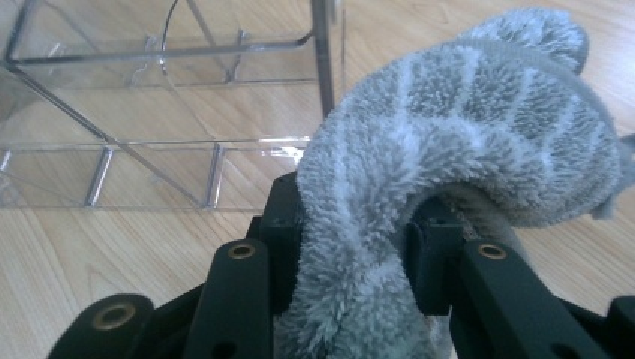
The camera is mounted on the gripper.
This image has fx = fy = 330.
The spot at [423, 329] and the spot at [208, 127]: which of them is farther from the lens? The spot at [208, 127].
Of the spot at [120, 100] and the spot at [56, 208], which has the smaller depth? The spot at [56, 208].
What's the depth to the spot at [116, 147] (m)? 0.221m.
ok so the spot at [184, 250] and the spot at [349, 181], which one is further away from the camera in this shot The spot at [184, 250].
